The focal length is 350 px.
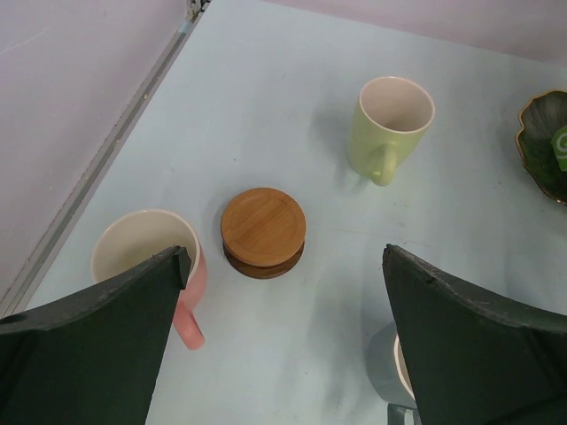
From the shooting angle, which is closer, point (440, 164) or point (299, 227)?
point (299, 227)

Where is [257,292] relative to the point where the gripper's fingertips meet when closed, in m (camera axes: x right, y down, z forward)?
(-0.029, 0.063, 0.212)

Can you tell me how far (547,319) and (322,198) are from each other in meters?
0.351

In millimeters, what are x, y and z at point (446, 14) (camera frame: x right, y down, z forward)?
(257, -322, 549)

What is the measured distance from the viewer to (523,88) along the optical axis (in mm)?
533

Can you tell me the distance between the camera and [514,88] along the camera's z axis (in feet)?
1.744

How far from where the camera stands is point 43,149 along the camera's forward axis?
38.4 cm

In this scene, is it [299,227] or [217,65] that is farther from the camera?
[217,65]

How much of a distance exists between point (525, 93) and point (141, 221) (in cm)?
58.0

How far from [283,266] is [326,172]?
14.2cm

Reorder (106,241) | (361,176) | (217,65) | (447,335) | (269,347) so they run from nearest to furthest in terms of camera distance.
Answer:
(447,335) → (106,241) → (269,347) → (361,176) → (217,65)

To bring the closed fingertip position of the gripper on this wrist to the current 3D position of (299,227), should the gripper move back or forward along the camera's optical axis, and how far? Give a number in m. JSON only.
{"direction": "forward", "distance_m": 0.216}

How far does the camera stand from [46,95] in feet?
1.224

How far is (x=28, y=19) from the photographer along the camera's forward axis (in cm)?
33.4

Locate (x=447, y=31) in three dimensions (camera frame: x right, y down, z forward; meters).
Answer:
(0.269, -0.306, 0.571)

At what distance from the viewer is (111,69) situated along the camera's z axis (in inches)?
18.19

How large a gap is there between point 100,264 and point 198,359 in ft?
0.430

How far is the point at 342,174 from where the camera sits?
0.437 m

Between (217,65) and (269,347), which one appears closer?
(269,347)

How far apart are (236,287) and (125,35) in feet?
1.253

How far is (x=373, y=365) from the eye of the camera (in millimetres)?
308

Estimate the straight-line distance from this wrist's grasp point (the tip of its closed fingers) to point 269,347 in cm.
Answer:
21.9

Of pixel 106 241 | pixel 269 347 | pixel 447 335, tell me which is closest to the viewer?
pixel 447 335

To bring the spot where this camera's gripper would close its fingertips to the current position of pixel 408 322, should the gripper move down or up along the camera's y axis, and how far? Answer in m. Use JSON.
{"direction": "down", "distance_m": 0.019}

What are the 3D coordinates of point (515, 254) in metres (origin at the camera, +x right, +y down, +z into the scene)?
(0.267, 0.046, 0.400)

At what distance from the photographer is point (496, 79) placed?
1.771 ft

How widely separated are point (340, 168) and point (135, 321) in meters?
0.368
